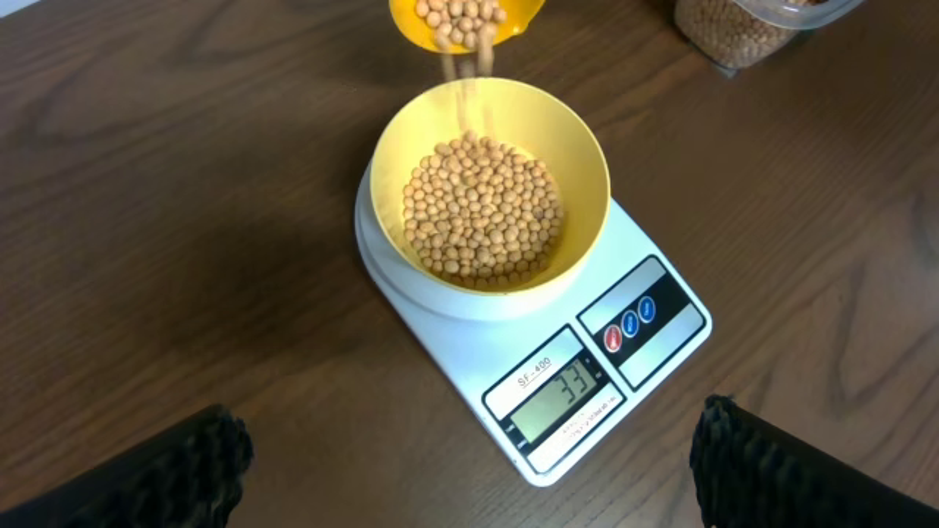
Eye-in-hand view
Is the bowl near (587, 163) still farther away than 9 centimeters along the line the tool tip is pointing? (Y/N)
Y

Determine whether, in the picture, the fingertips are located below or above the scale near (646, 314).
Below

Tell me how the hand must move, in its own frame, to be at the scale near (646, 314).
10.6 centimeters to the right, then 8.3 centimeters down, then 17.7 centimeters forward

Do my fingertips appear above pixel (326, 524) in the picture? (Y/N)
Y

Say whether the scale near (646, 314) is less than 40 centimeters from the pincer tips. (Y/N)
Y

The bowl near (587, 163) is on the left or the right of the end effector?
Right

